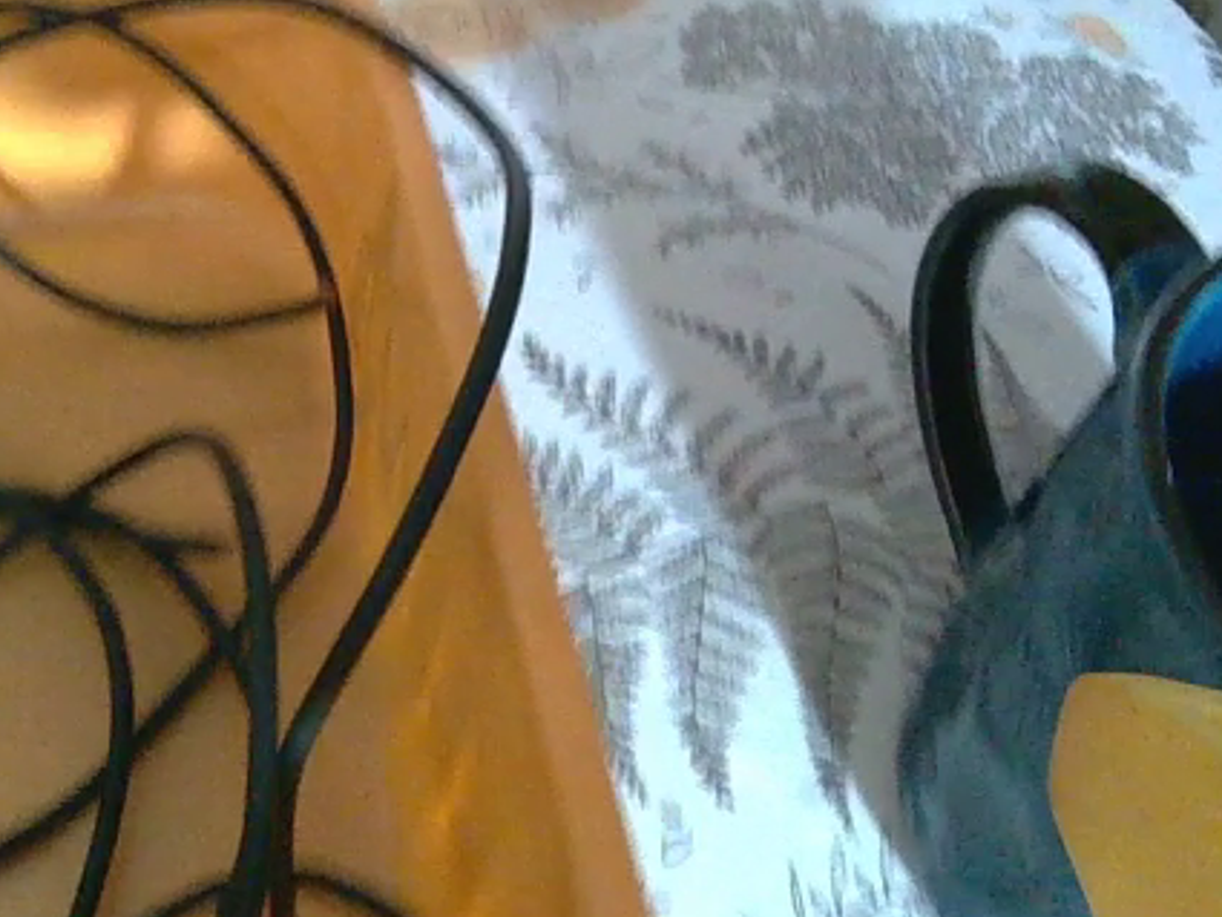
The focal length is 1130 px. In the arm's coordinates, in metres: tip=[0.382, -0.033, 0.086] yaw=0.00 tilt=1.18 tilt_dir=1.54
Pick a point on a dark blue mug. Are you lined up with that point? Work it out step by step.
Dark blue mug: pixel (1168, 576)
Where the gripper would land if lowered straight down: (476, 854)
Offset right in the image ≈ 0.059 m
Offset up in the image ≈ 0.012 m
Image right, in the arm's axes = (cos(yaw), sin(yaw)) = (cos(0.00), sin(0.00)) = (1.000, 0.000)
Image up, in the arm's axes = (-sin(yaw), cos(yaw)) = (0.000, 1.000)
Move = offset right × image right + offset up × image up = 0.059 × (1.000, 0.000) + 0.012 × (0.000, 1.000) = (0.059, 0.012) m
Target = tip + move = (0.382, -0.033) + (0.059, 0.012) = (0.441, -0.021) m
Distance to move = √(0.059² + 0.012²) = 0.060 m
Lined up (within 0.02 m)? 0.060 ≥ 0.02, so no
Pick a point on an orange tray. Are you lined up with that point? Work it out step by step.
Orange tray: pixel (507, 774)
Where the gripper would land if lowered straight down: (476, 854)
Offset right in the image ≈ 0.002 m
Offset up in the image ≈ 0.006 m
Image right, in the arm's axes = (cos(yaw), sin(yaw)) = (cos(0.00), sin(0.00)) = (1.000, 0.000)
Image up, in the arm's axes = (-sin(yaw), cos(yaw)) = (0.000, 1.000)
Move = offset right × image right + offset up × image up = 0.002 × (1.000, 0.000) + 0.006 × (0.000, 1.000) = (0.002, 0.006) m
Target = tip + move = (0.382, -0.033) + (0.002, 0.006) = (0.384, -0.027) m
Distance to move = √(0.002² + 0.006²) = 0.006 m
Lined up (within 0.02 m)? 0.006 < 0.02, so yes
